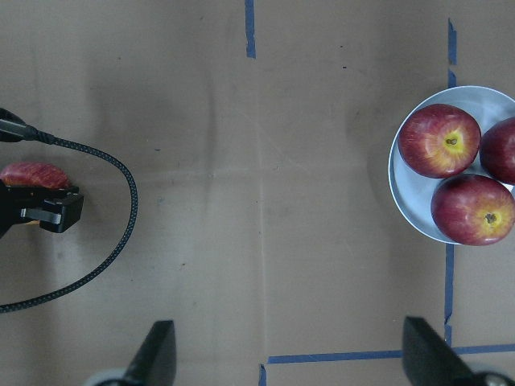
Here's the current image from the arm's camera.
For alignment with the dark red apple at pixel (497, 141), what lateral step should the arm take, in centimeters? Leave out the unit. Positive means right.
+24.2

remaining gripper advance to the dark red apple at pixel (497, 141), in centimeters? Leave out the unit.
24.4

